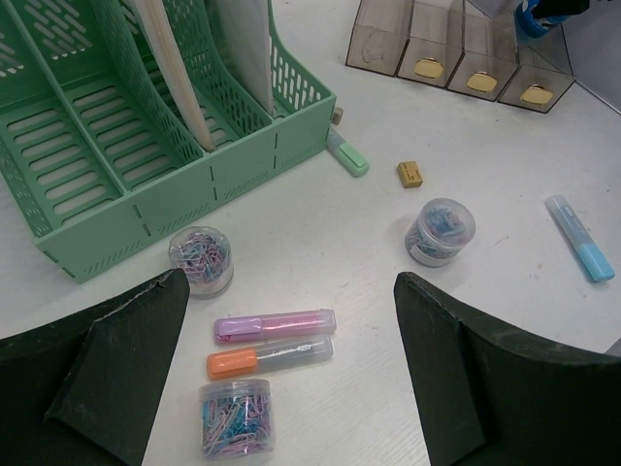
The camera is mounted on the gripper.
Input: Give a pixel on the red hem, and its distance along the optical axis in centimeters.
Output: I can't find the red hem in this picture.
Input: Do you have the orange marker in sight?
Output: Yes.
Input: Please estimate how far the purple marker lies ahead of the gripper tips along its pointing axis. (in centimeters) Tell me briefly.
Output: Close to 8.6 cm.
